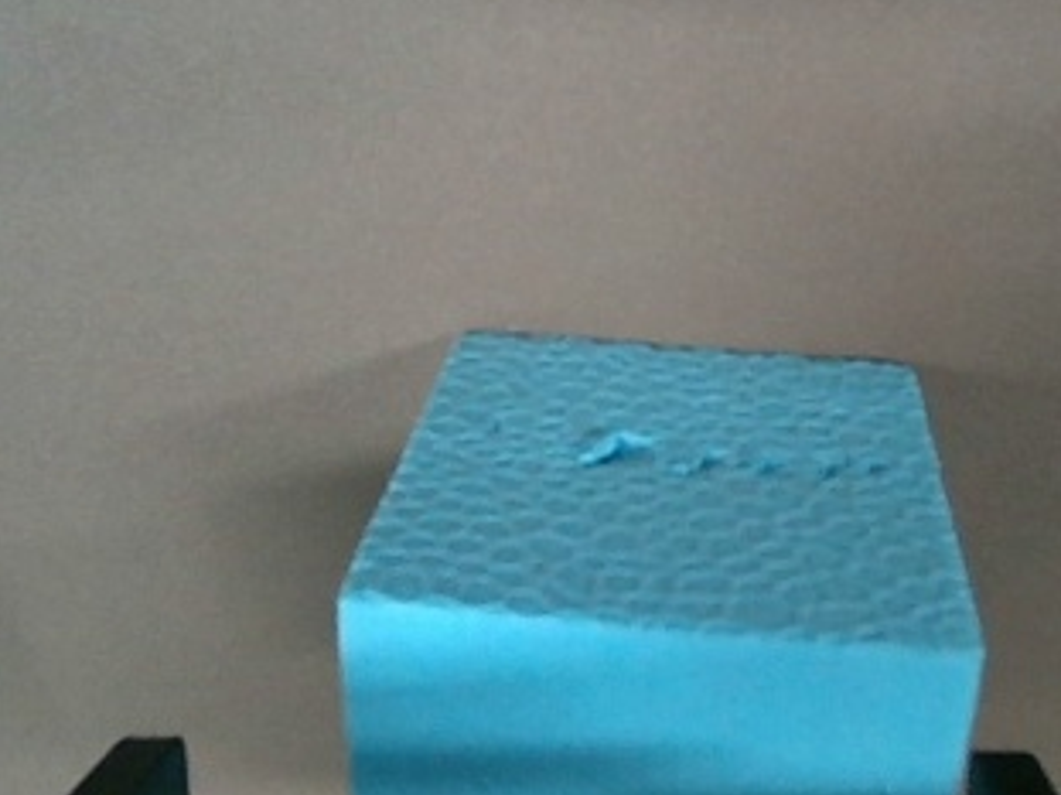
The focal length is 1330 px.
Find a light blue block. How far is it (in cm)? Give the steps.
Position in the image: (663, 653)
Opposite edges: (345, 681), (967, 737)
Size in the image = sqrt((967 - 345)^2 + (737 - 681)^2) = 625 px
Physical size ≈ 5.8 cm
Depth = focal length * physical size / size in the image = 1330 * 5.8 / 625 = 12.3 cm
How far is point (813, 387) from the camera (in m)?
0.17
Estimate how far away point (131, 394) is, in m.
0.18
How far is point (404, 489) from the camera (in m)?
0.14
